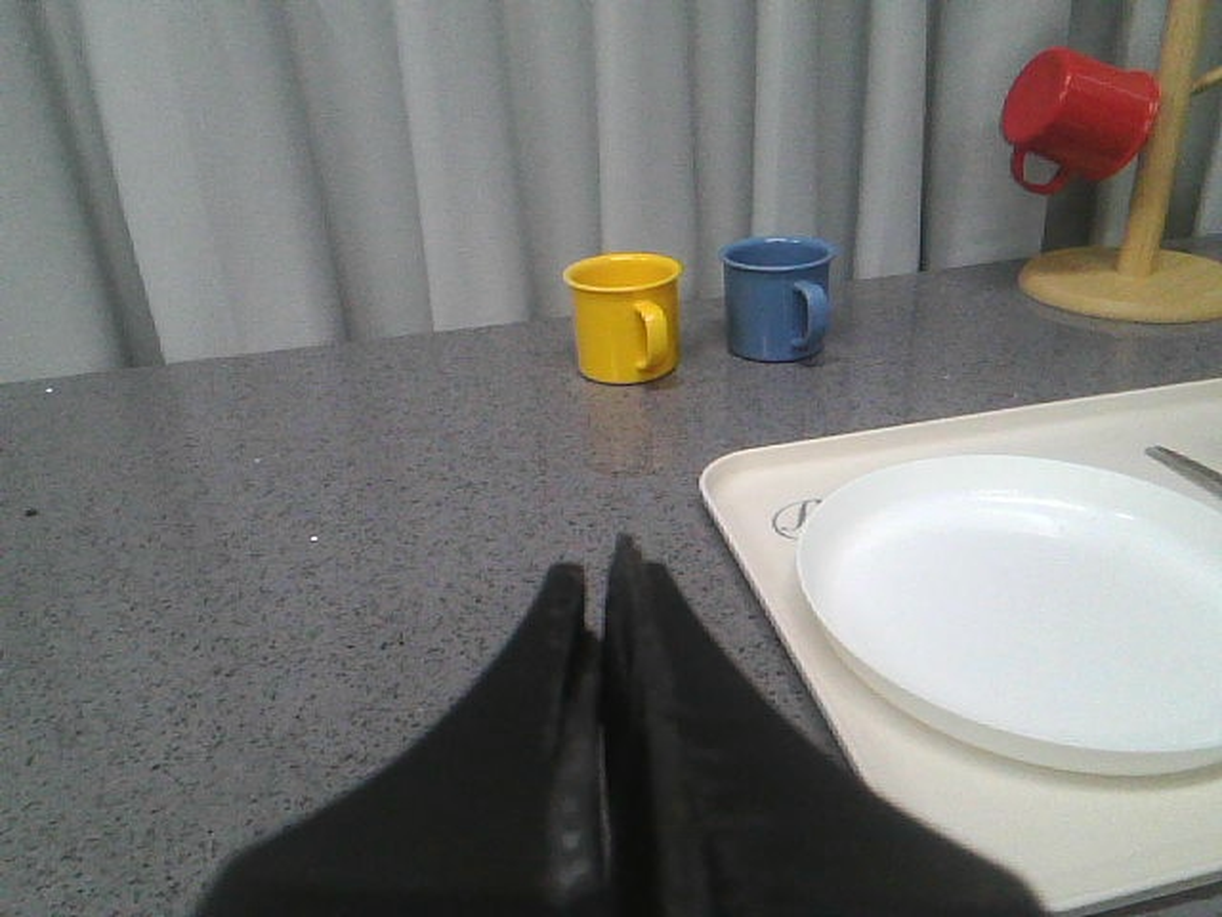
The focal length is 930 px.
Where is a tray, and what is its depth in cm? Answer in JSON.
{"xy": [757, 545], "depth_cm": 43.2}
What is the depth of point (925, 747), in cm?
31.6
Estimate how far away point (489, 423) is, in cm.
57.5
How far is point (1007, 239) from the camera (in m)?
0.795
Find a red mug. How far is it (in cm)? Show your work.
Pixel: (1074, 111)
Edges: (1004, 106), (1142, 149)
Size in pixels = √((1142 - 1004)² + (149 - 106)²) = 145 px
True size ≈ 9.5 cm
Distance = focal length · true size / size in pixels = 930 · 9.5 / 145 = 60.9 cm
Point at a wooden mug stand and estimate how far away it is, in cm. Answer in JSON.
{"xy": [1144, 249], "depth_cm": 69.3}
